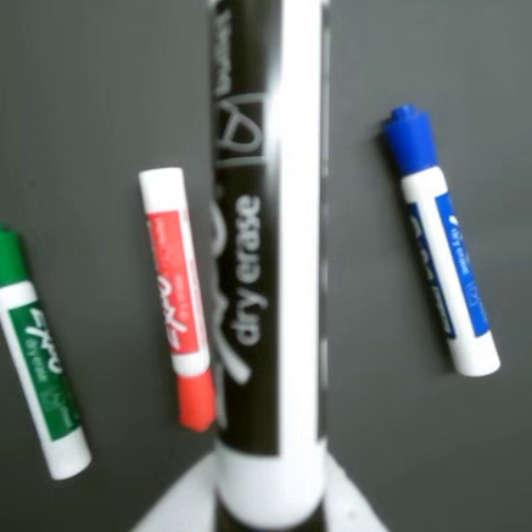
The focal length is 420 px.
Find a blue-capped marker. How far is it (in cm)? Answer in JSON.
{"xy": [440, 259], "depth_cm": 17.9}
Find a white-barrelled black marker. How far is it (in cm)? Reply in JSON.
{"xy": [269, 252], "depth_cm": 6.1}
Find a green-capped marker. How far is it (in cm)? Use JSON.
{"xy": [33, 348], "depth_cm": 19.5}
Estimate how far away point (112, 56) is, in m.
0.192
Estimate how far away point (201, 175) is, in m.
0.197
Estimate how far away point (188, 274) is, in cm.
18.6
